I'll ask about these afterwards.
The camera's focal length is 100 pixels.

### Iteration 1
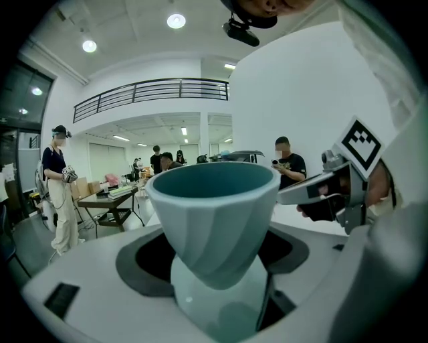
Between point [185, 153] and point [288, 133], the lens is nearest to point [288, 133].
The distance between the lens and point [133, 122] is 2.8 m.
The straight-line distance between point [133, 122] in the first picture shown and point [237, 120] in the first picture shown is 3.5 m.

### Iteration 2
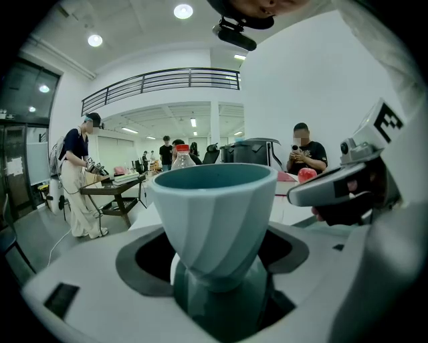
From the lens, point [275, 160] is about 1.3 m away.
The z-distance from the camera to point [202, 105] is 3.0 m.
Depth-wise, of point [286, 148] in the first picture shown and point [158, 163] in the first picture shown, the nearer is point [286, 148] in the first picture shown.
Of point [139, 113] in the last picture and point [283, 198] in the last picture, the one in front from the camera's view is point [283, 198] in the last picture.
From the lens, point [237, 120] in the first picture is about 2.6 m away.
